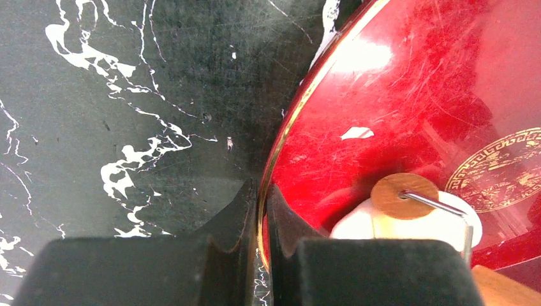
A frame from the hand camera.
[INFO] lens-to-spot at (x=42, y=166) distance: 5.5 in
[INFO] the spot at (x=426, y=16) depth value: 4.1 in
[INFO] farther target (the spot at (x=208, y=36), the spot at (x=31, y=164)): The spot at (x=31, y=164)
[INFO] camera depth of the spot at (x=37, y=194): 6.0 in
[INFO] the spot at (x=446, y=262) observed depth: 1.3 in
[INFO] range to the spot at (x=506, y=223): 7.6 in
